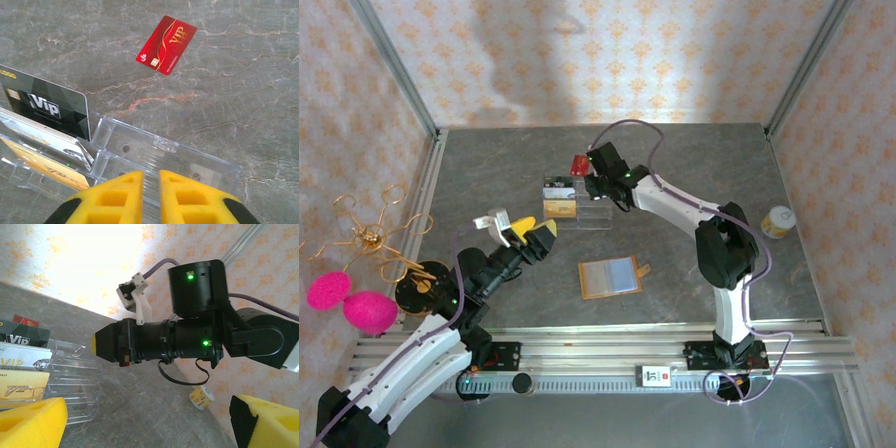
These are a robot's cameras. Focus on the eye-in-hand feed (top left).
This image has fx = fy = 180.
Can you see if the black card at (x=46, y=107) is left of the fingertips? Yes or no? Yes.
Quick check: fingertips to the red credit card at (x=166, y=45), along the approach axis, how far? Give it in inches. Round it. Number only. 8
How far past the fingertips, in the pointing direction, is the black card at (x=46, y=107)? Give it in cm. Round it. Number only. 6
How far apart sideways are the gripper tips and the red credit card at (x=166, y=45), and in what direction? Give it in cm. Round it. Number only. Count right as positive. 2
